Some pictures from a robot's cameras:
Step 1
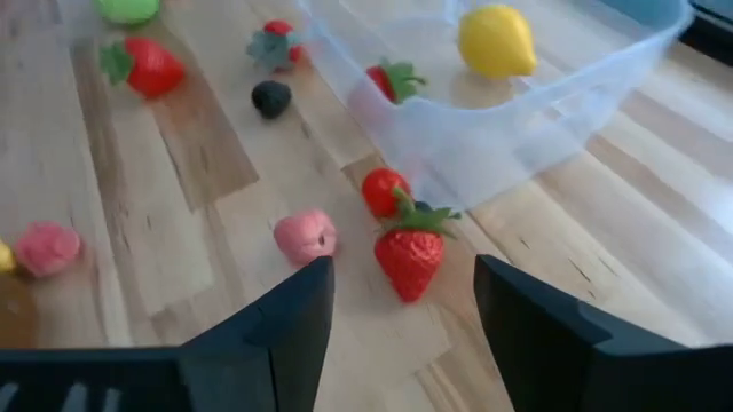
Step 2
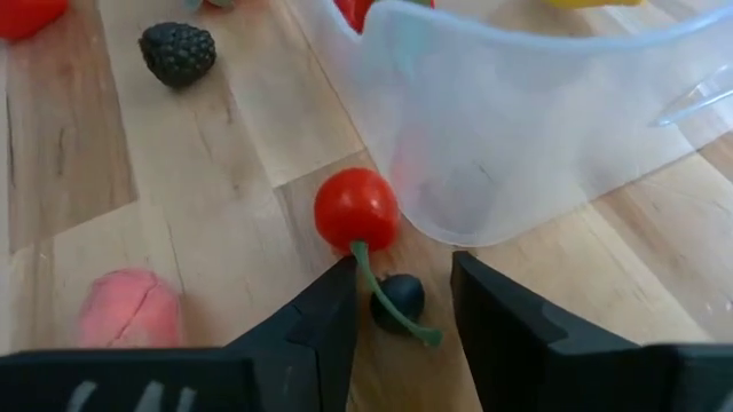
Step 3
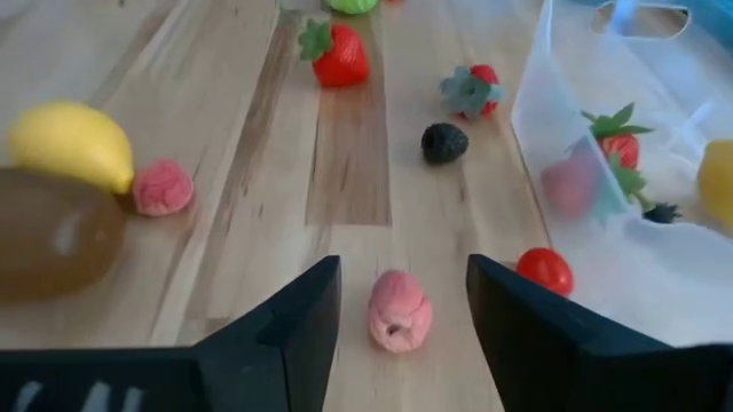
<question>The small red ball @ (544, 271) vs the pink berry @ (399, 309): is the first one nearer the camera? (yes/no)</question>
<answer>no</answer>
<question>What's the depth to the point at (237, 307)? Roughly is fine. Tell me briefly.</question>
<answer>Looks like 16 centimeters.</answer>
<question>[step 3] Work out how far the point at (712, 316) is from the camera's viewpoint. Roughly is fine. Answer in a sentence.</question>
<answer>The camera is 17 centimeters from the point at (712, 316).</answer>
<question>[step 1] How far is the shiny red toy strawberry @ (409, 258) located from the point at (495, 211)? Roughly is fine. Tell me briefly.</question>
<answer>Best guess: 7 centimeters.</answer>
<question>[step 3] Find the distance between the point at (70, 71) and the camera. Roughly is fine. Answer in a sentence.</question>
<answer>I'd say 25 centimeters.</answer>
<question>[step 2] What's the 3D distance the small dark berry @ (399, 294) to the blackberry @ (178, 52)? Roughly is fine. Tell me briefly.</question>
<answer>12 centimeters or so.</answer>
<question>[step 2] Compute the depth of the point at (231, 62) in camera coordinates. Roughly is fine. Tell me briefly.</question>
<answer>16 centimeters or so.</answer>
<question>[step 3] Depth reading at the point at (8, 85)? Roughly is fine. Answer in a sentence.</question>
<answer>It's about 23 centimeters away.</answer>
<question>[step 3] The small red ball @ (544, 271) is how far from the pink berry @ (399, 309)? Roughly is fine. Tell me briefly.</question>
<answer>Close to 7 centimeters.</answer>
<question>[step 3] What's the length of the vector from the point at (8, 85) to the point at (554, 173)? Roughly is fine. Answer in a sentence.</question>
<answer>It comes to 34 centimeters.</answer>
